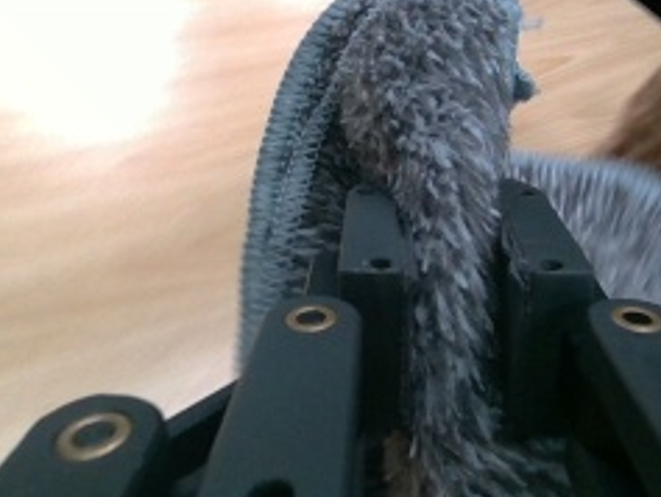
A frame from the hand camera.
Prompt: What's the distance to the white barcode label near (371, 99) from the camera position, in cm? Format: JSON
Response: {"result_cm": null}

Prompt: So is point (428, 40) further from the camera than 6.3 cm, would you say? Format: JSON
Response: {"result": true}

Prompt: For this image, determine the depth of point (453, 152). (in cm) Format: JSON
Response: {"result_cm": 10.1}

